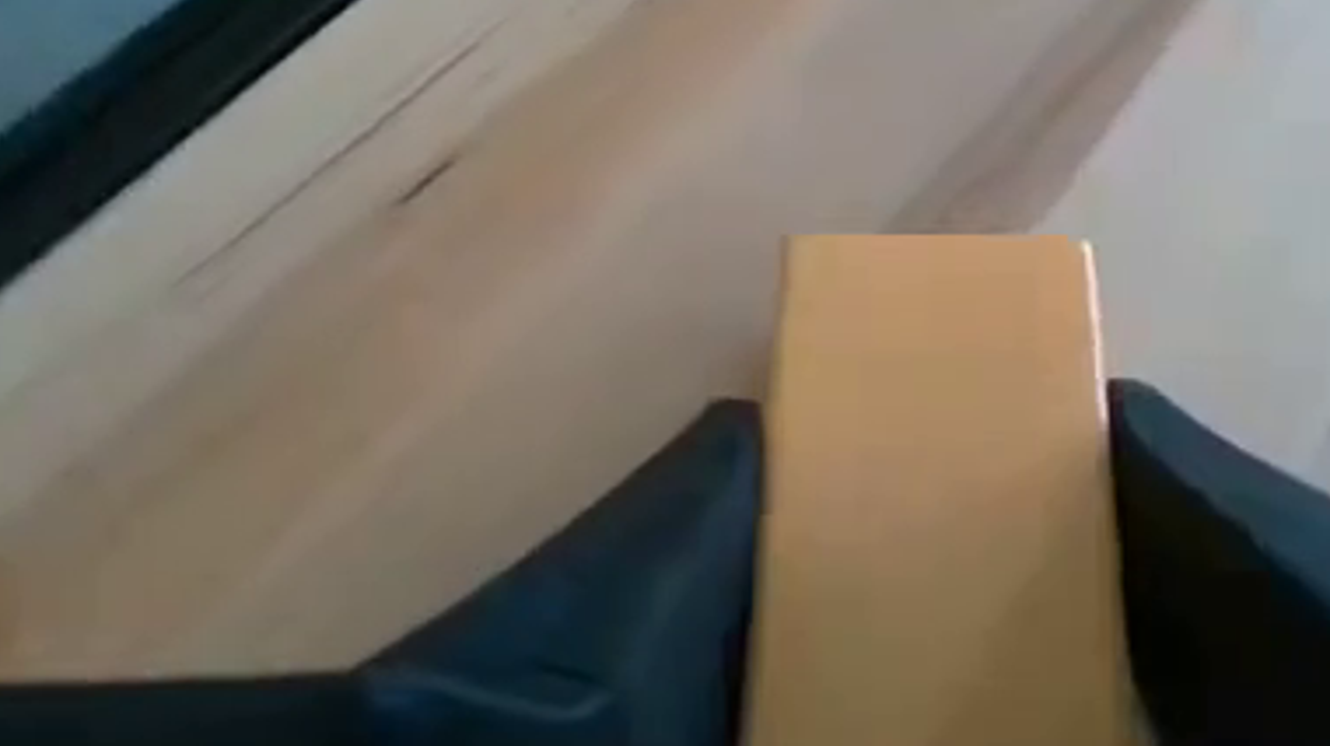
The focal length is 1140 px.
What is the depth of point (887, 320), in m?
0.10
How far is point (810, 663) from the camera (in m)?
0.09
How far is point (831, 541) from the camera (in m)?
0.09
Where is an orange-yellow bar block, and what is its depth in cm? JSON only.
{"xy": [929, 495], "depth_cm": 9.4}
